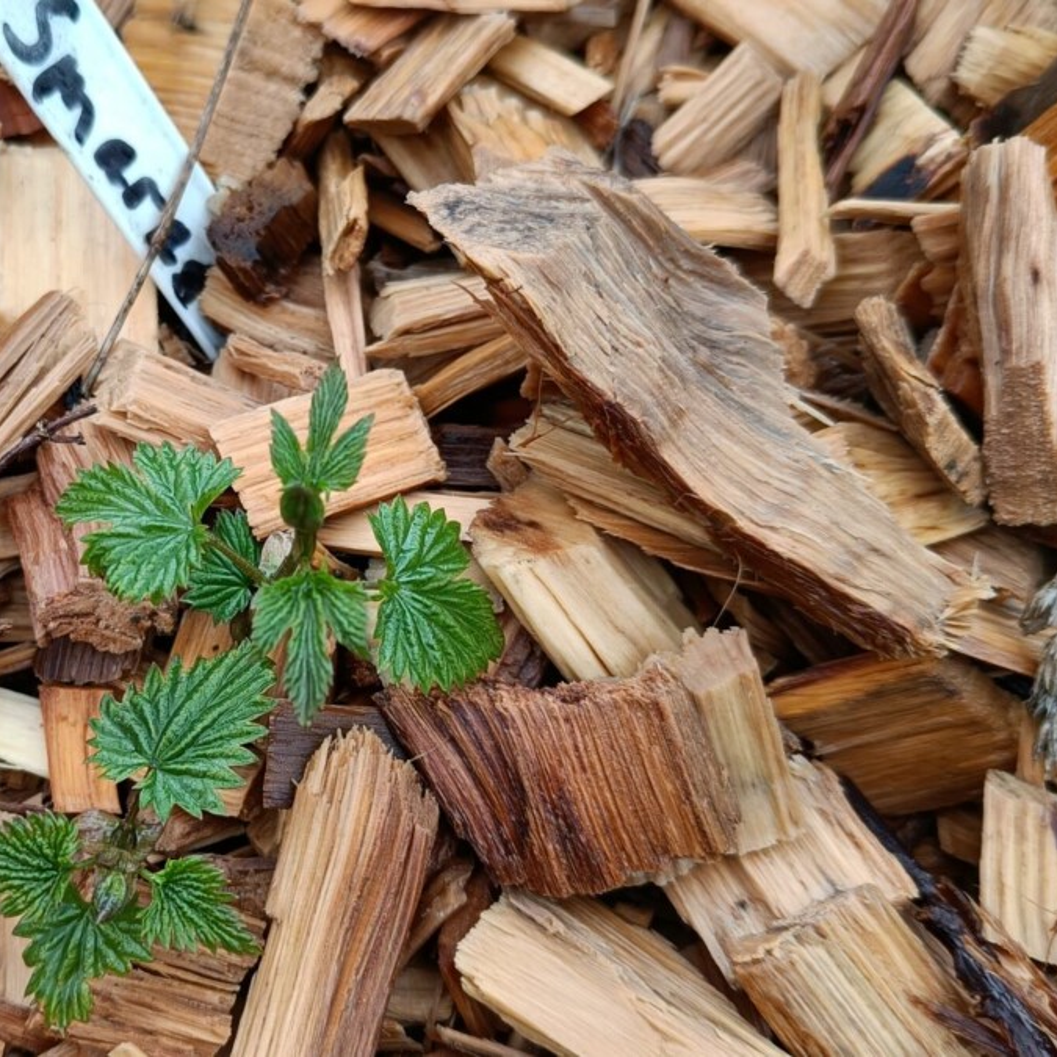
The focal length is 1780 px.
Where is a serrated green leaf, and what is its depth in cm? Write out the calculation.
Position in the image: (429, 603)
Edges: (398, 500), (450, 688)
Size in pixels = sqrt((450 - 398)^2 + (688 - 500)^2) = 195 px
Actual size ≈ 2.8 cm
Depth = focal length * actual size / size in pixels = 1780 * 2.8 / 195 = 25.6 cm
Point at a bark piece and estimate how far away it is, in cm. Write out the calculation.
Position in the image: (703, 365)
Edges: (490, 177), (932, 650)
Size in pixels = sqrt((932 - 490)^2 + (650 - 177)^2) = 647 px
Actual size ≈ 9.9 cm
Depth = focal length * actual size / size in pixels = 1780 * 9.9 / 647 = 27.2 cm
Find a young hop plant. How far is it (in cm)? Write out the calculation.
Position in the image: (221, 694)
Edges: (33, 993), (368, 420)
Size in pixels = sqrt((368 - 33)^2 + (993 - 420)^2) = 664 px
Actual size ≈ 9.7 cm
Depth = focal length * actual size / size in pixels = 1780 * 9.7 / 664 = 26.0 cm
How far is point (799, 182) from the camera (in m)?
0.316
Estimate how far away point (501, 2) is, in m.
0.323
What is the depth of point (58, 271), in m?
0.319
